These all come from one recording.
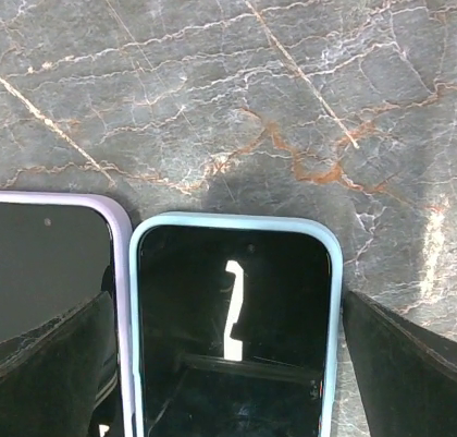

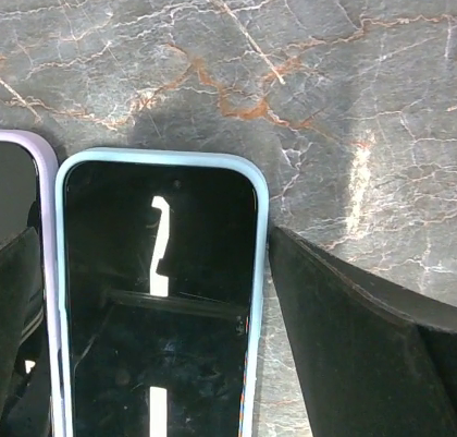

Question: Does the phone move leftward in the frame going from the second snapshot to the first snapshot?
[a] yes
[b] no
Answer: [b] no

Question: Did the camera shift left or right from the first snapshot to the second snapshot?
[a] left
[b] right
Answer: [b] right

